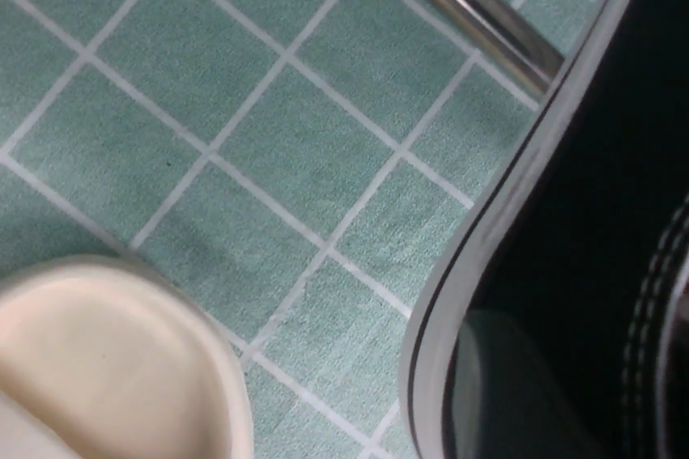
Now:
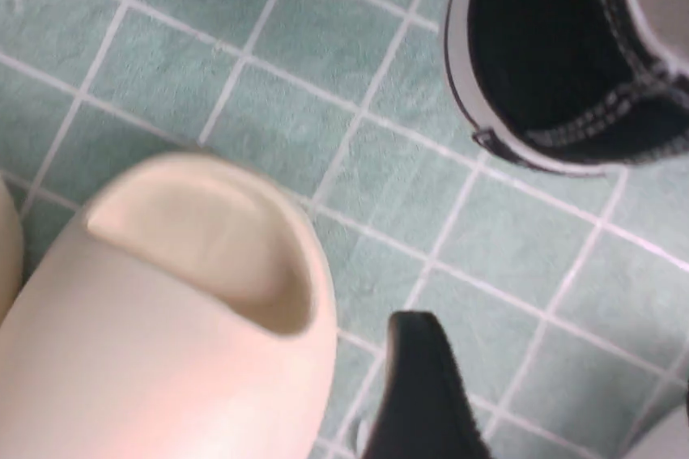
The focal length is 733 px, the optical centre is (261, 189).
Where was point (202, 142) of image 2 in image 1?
[135, 245]
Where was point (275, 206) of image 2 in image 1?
[206, 352]
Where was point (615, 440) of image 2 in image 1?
out of view
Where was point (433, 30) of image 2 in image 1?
[430, 176]
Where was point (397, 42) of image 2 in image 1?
[382, 176]
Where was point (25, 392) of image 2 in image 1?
out of view
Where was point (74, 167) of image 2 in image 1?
out of view
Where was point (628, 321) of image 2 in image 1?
out of view
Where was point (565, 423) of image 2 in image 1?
out of view
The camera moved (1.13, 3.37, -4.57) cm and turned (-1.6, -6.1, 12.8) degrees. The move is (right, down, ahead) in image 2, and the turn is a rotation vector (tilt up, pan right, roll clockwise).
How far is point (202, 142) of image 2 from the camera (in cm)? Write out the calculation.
Match in image 1: (135, 245)
Lens distortion: small
With the camera's turn undone = (135, 245) rotated by (1.6, 6.1, -12.8) degrees = (227, 242)
Shift in y = 242 - 142 = 100 px
Pixels from centre = 242 - 189 = 53 px
Depth = (focal length * move down - pixels from centre * move ahead) / shift = (733 * 3.37 - 53 * (-4.57)) / 100 = (2470.21 - (-242.21)) / 100 = 2712.42 / 100 = 27.1 cm
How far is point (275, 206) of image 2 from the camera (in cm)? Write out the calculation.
Match in image 1: (206, 352)
Lens distortion: small
With the camera's turn undone = (206, 352) rotated by (1.6, 6.1, -12.8) degrees = (319, 330)
Shift in y = 330 - 206 = 124 px
Pixels from centre = 330 - 189 = 141 px
Depth = (focal length * move down - pixels from centre * move ahead) / shift = (733 * 3.37 - 141 * (-4.57)) / 124 = (2470.21 - (-644.37)) / 124 = 3114.58 / 124 = 25.1 cm
